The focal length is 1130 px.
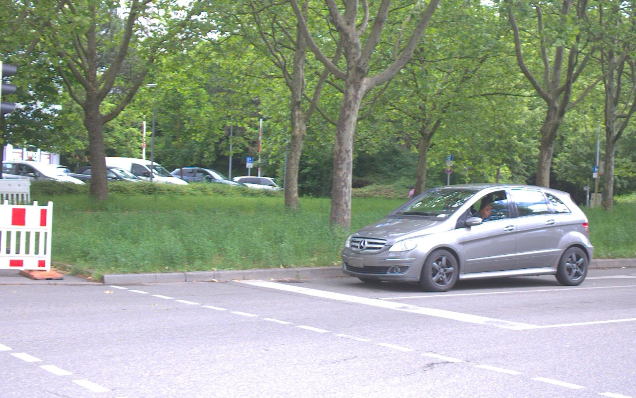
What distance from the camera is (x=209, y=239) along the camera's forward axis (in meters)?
17.9

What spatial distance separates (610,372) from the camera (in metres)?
9.69

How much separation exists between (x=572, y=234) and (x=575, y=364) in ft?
25.3

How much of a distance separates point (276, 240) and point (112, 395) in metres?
12.1

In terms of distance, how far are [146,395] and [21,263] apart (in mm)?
8967

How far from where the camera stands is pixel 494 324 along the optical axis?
505 inches

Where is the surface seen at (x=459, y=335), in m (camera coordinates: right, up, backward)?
(1.49, -1.45, -11.80)

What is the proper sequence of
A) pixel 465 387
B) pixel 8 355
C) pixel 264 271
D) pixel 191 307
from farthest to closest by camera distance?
1. pixel 264 271
2. pixel 191 307
3. pixel 8 355
4. pixel 465 387

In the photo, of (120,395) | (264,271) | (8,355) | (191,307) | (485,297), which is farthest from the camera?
(264,271)

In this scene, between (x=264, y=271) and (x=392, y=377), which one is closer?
(x=392, y=377)

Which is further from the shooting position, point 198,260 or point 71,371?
point 198,260

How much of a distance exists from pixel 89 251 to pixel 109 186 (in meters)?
19.1

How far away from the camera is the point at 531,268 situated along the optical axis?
57.1 feet

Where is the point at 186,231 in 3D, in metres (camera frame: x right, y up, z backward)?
(-2.27, -0.63, -19.96)

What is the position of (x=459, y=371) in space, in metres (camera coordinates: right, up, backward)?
(1.20, -1.46, -9.45)

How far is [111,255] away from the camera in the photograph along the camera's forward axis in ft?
56.9

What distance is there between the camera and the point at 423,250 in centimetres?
1607

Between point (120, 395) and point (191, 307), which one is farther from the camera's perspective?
point (191, 307)

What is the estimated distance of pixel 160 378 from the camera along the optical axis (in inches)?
340

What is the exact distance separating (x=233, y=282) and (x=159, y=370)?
8.07 m

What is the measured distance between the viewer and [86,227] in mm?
21646

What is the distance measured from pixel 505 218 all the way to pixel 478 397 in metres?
9.34

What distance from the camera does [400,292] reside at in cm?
1630
